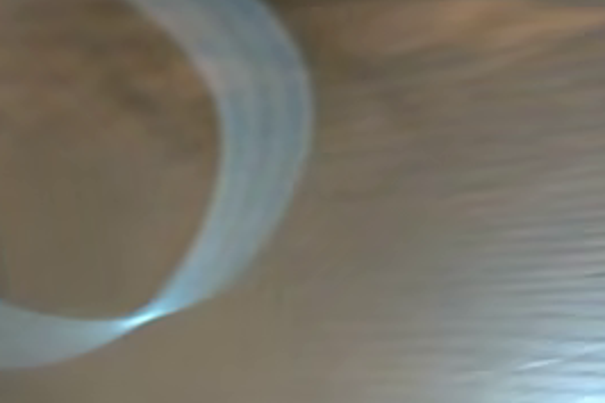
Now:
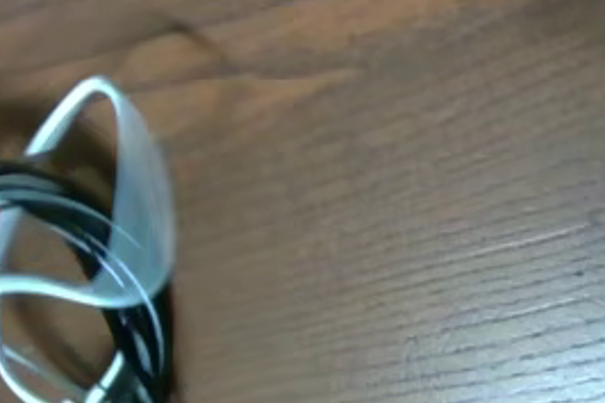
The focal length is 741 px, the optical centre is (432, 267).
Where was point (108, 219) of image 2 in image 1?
moved
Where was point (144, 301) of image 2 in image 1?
moved
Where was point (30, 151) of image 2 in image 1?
moved
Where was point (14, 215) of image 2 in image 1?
moved
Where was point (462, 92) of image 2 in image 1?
out of view
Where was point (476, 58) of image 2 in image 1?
out of view
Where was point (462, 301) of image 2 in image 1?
out of view
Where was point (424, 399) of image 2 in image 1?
out of view
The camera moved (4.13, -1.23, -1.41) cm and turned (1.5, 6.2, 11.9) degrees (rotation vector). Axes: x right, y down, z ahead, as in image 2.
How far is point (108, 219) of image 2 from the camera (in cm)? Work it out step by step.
In image 1: it moved, so can't triangulate
Depth by eye ≈ 24.4 cm
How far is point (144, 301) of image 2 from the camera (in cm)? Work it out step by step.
In image 1: it moved, so can't triangulate
Depth by eye ≈ 24.7 cm
